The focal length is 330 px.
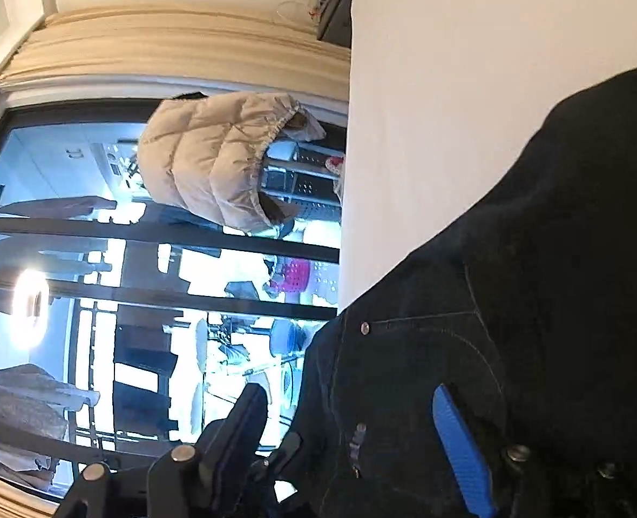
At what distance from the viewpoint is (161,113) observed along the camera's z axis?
1.03m

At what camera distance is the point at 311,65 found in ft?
4.81

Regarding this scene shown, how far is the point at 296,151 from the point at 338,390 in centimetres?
123.0

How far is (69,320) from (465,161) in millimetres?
3287

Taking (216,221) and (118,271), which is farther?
(118,271)

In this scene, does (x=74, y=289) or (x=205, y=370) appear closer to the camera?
(x=74, y=289)

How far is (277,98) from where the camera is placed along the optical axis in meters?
1.03

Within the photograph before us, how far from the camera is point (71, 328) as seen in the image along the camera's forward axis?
2.38 meters

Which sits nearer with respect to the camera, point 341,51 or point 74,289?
point 74,289

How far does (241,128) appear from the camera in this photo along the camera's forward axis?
3.459ft

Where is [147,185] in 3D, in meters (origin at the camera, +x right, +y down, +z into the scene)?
(-0.644, -0.289, 1.118)

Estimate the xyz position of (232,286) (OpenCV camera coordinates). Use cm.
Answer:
(-75.3, 22.3, 284.4)

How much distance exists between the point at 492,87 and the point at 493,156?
0.06 metres

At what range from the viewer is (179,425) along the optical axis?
2278mm

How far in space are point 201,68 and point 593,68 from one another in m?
1.63

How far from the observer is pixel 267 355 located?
8.768ft

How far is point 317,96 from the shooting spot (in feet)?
4.73
